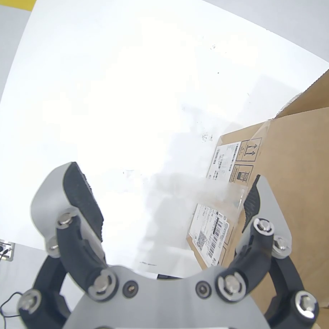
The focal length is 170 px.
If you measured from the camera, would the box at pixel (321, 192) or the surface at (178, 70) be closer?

Should be the box at pixel (321, 192).

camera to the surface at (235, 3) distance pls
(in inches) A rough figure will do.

Approximately 38 inches.

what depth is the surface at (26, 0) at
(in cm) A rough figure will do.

Estimated at 85 centimetres.

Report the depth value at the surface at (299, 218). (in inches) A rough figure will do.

I'd say 5 inches.

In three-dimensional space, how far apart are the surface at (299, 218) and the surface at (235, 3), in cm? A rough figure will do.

Just about 134 centimetres.

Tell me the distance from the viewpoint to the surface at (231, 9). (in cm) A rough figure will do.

Maybe 96 centimetres.

